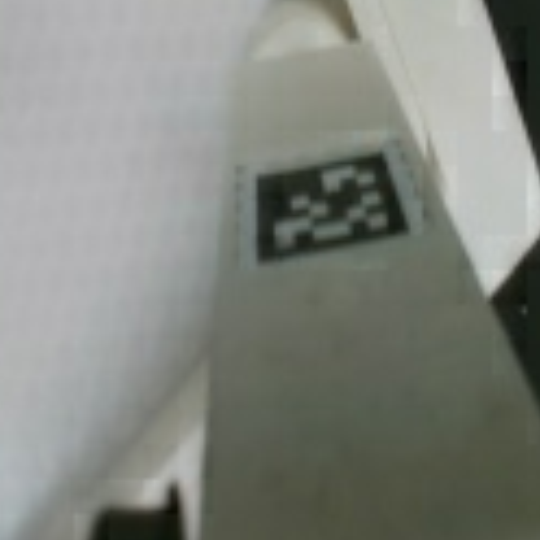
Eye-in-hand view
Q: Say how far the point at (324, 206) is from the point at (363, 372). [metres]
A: 0.029 m
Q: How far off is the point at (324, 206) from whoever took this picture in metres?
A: 0.096 m
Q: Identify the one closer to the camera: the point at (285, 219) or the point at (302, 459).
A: the point at (302, 459)
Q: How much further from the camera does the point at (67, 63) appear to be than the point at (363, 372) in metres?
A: 0.117 m
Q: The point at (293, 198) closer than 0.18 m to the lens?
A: yes
